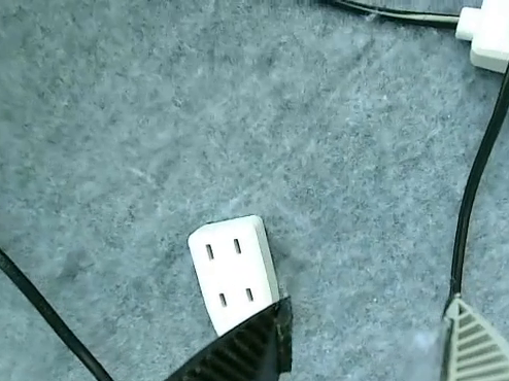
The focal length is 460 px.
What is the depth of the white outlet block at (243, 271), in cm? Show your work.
True size ≈ 3.2 cm
Opposite edges: (199, 284), (272, 263)
Apparent size = √((272 − 199)² + (284 − 263)²) = 76 px
Distance = focal length × true size ÷ apparent size = 460 × 3.2 ÷ 76 = 19.4 cm
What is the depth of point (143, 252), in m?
0.216
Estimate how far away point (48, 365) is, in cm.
23.0
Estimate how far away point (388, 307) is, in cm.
21.8
